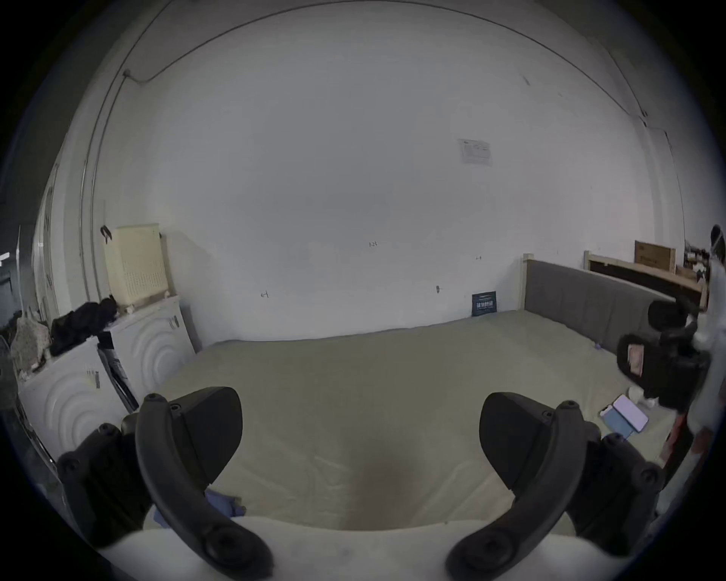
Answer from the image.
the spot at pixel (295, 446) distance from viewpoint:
454 millimetres.
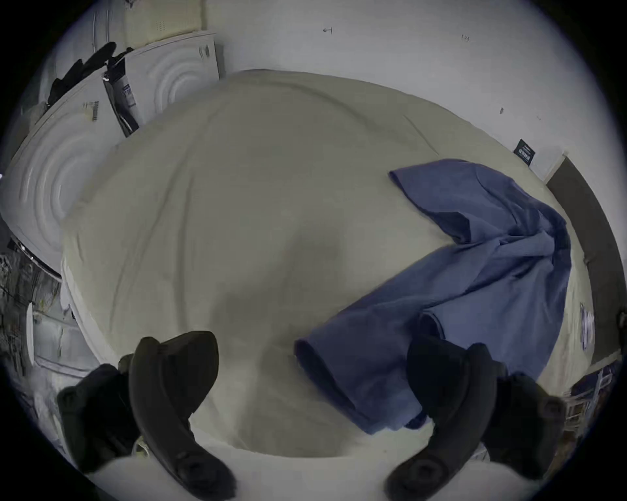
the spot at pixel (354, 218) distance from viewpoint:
165 millimetres.
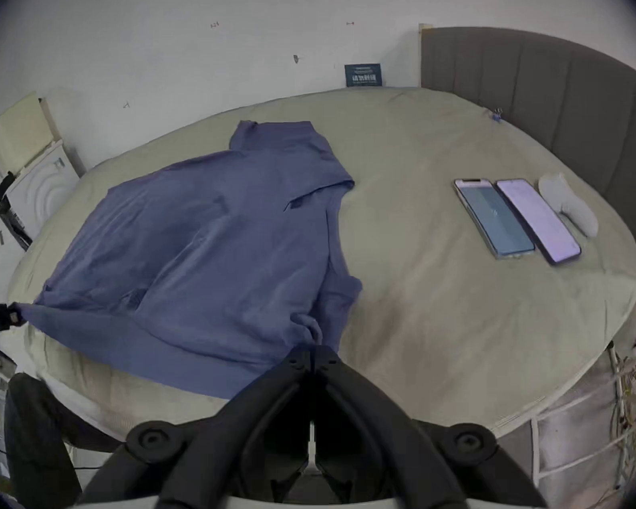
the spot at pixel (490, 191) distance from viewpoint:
264 millimetres.
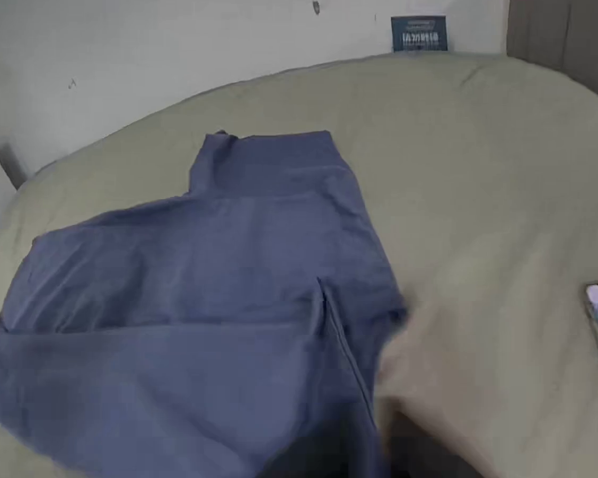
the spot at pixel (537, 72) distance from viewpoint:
476 millimetres.
